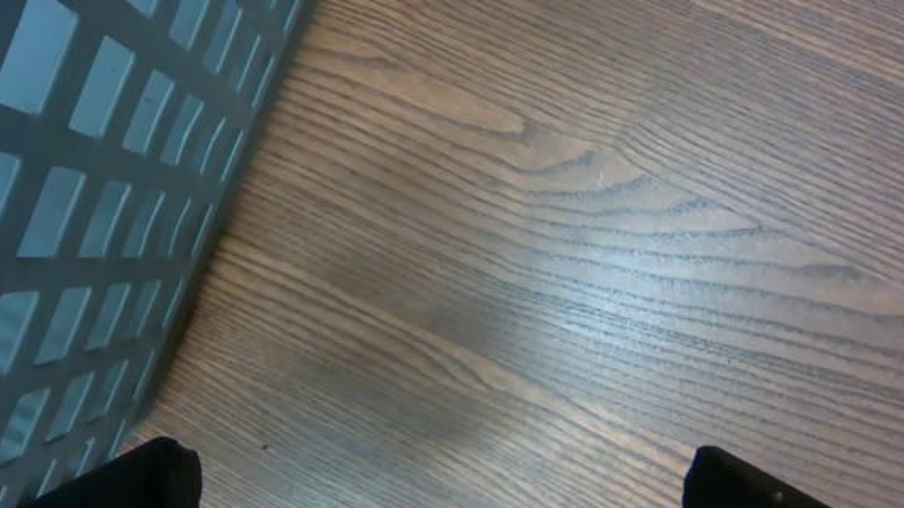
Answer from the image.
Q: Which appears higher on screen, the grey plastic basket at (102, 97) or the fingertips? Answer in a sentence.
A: The grey plastic basket at (102, 97) is higher in the shot.
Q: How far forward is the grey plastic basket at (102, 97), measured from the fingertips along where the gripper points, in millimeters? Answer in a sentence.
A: The fingertips would come level with the grey plastic basket at (102, 97) after a forward move of 76 millimeters.
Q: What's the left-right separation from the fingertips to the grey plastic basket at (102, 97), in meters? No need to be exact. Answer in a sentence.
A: To line the gripper up with the grey plastic basket at (102, 97), it needs to move 0.09 meters to the left.
